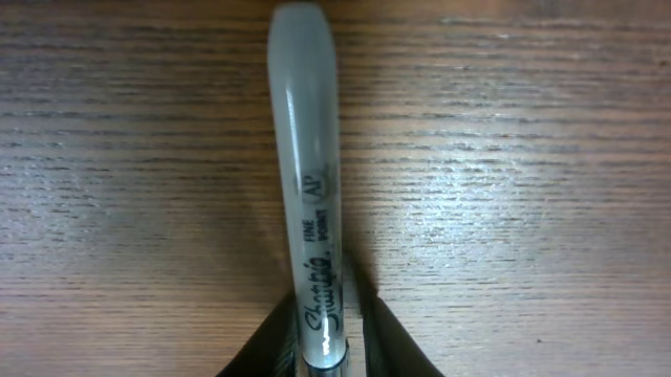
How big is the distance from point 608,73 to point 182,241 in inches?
3.80

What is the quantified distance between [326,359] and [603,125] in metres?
0.084

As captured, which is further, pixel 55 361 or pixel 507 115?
pixel 55 361

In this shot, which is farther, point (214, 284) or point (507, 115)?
point (214, 284)

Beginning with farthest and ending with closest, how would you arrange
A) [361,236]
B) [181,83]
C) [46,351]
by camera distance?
1. [46,351]
2. [361,236]
3. [181,83]

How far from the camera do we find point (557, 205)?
0.264ft

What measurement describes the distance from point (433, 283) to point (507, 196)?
3.1 cm

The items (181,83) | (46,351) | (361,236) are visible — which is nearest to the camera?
(181,83)

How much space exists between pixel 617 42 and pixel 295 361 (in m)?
0.101

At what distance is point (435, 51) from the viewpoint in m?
0.061

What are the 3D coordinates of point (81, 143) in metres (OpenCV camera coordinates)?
(-0.050, -0.009, 0.067)

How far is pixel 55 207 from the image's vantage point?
2.97 inches

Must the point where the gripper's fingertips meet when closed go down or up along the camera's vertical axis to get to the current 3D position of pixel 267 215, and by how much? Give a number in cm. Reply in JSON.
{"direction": "up", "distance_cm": 2.8}

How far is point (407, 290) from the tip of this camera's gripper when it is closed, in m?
0.022

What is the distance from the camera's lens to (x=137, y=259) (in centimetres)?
8.5

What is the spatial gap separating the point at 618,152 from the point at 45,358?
16.8 cm

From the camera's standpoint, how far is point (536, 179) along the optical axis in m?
0.076

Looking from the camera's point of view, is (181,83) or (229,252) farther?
(229,252)

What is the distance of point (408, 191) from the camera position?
76 mm

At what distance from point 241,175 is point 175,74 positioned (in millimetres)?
23

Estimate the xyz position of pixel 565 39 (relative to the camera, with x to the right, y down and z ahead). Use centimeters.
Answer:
(4.2, -2.6, 6.0)

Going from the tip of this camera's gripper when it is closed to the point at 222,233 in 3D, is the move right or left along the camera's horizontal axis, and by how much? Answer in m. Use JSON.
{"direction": "left", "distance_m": 0.026}

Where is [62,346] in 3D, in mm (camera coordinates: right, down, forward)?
(-82, 49, 103)

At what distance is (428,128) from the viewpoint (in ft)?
0.224

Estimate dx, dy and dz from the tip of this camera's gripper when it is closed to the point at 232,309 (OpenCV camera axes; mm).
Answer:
(-28, 0, 1)

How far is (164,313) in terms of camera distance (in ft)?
0.316

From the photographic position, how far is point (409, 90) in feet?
0.210
